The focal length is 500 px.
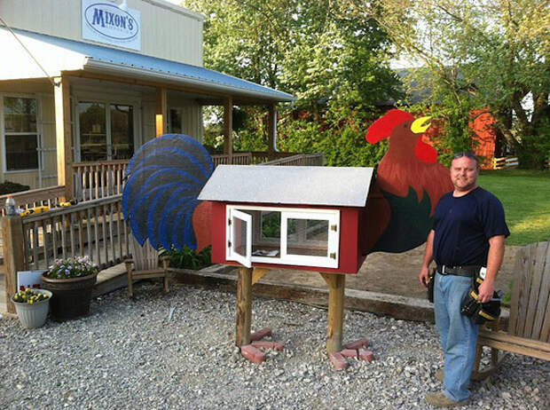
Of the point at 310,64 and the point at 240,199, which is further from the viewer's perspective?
the point at 310,64

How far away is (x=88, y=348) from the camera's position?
450cm

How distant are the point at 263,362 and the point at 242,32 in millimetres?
22851

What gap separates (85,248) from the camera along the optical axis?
7668 millimetres

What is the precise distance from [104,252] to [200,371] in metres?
3.20

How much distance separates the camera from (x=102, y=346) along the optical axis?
4.54 metres

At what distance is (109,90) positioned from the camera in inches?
471

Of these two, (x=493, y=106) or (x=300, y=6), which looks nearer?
(x=493, y=106)

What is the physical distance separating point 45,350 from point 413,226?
3407 millimetres

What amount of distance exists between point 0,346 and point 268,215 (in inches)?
113

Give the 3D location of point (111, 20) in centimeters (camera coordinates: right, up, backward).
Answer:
(-392, 440, -1188)

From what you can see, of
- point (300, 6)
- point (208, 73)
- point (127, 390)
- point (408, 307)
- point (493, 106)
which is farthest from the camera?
point (300, 6)

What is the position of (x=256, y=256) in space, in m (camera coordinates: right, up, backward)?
(-0.15, -0.43, -4.16)

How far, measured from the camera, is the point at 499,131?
80.1 ft

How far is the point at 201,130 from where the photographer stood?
52.0 ft

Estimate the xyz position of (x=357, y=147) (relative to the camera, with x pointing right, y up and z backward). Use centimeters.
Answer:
(315, 220, -1908)

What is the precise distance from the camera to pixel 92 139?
38.8ft

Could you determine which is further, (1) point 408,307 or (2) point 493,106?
(2) point 493,106

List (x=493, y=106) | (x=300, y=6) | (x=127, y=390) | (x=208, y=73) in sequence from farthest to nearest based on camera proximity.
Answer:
(x=300, y=6)
(x=493, y=106)
(x=208, y=73)
(x=127, y=390)

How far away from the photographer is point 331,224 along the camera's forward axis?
389 cm

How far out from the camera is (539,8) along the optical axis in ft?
58.6

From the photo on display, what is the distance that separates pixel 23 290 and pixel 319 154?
12.8 metres

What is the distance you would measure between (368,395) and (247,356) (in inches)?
44.5
